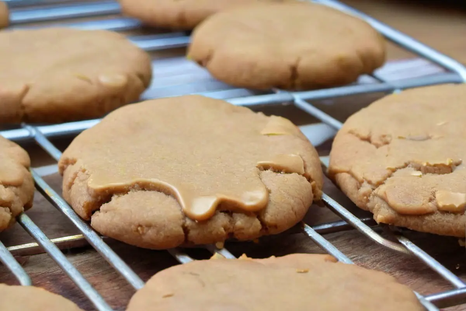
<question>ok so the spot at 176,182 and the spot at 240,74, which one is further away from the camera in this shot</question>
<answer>The spot at 240,74.</answer>
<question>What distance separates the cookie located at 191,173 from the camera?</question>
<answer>27.1cm.</answer>
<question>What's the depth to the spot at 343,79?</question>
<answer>36.3cm.</answer>
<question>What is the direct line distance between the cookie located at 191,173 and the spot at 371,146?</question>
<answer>6.0cm.</answer>
